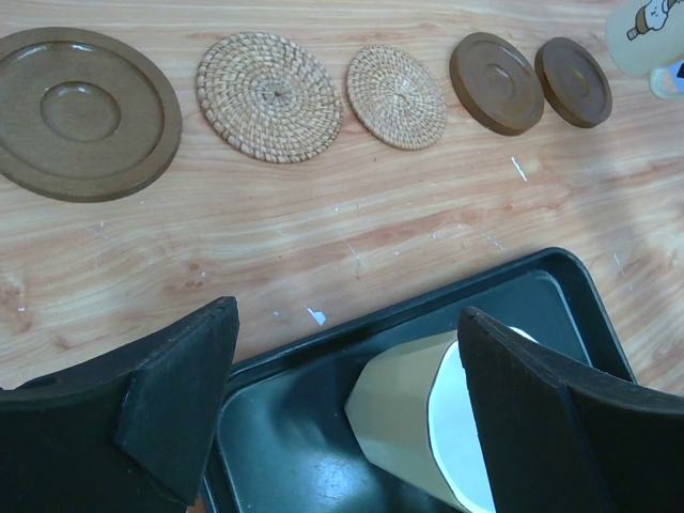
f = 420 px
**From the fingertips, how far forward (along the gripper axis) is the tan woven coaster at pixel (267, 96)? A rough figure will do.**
roughly 200 mm

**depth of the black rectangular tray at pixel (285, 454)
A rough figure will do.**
roughly 245 mm

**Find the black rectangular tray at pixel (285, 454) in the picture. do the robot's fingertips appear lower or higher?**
higher

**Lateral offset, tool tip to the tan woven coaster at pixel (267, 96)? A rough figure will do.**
62 mm left

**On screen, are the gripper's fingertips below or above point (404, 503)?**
above

